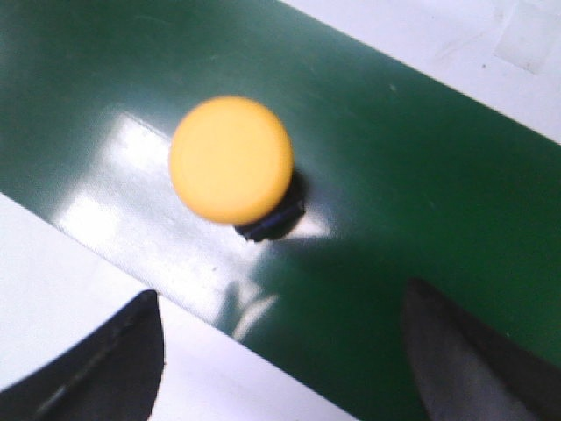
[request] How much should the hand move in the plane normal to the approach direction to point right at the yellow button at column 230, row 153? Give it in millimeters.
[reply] Shift 16 mm left and 42 mm up.
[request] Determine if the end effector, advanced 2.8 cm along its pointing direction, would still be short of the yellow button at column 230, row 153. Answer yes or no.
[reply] No
